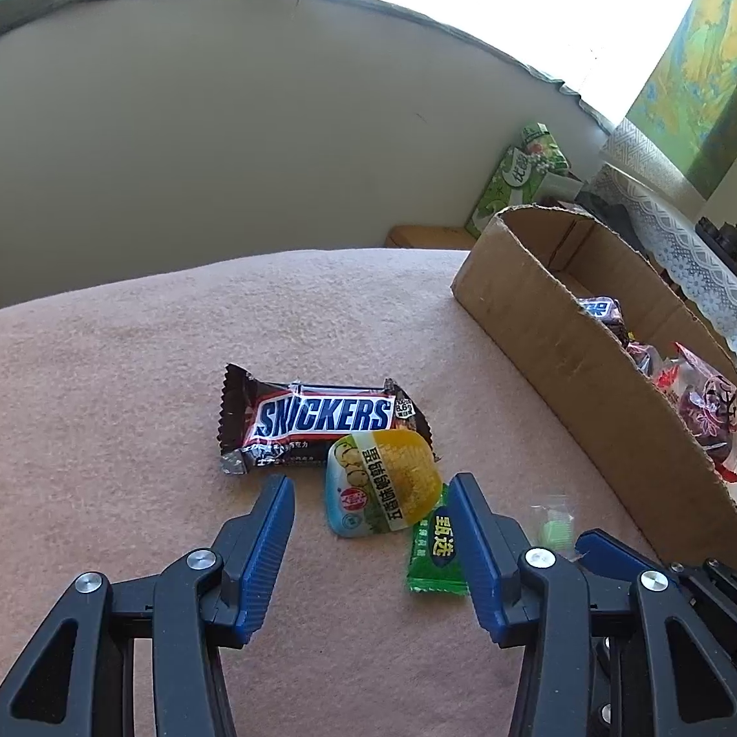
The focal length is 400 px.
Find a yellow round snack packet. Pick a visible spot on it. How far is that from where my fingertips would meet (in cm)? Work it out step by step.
Where the fingertips would meet: at (373, 484), depth ≈ 13.1 cm
Yellow round snack packet: at (382, 477), depth ≈ 13.0 cm
Forward = object depth − fingertip depth = 13.0 − 13.1 = -0.1 cm
Right of the fingertips ≈ 0.3 cm
Down from the fingertips ≈ -0.2 cm
Distance = √(forward² + right² + down²) = √((-0.1)² + 0.3² + (-0.2)²) = 0.4 cm
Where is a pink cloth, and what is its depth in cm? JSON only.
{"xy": [41, 442], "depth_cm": 11.0}
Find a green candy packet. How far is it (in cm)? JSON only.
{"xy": [436, 571], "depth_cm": 12.9}
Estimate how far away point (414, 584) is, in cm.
12.4
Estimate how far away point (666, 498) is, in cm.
15.2
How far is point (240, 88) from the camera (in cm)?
40.3
